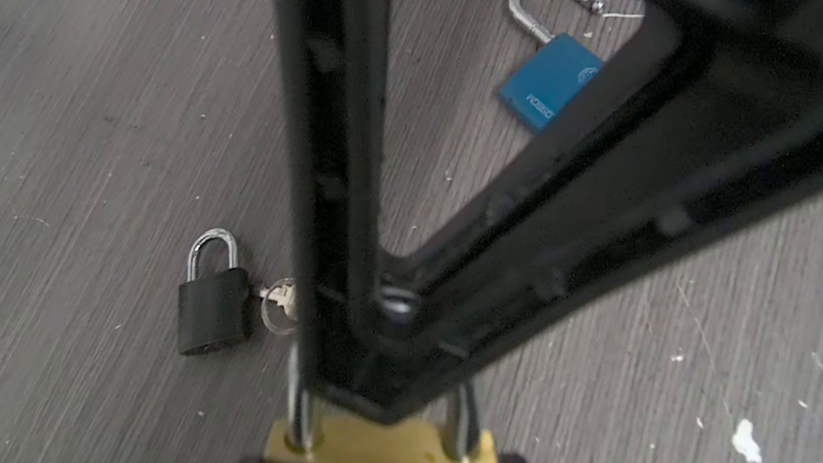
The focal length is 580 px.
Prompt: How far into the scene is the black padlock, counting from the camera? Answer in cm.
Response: 24.9

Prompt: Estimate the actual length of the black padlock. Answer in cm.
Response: 5.6

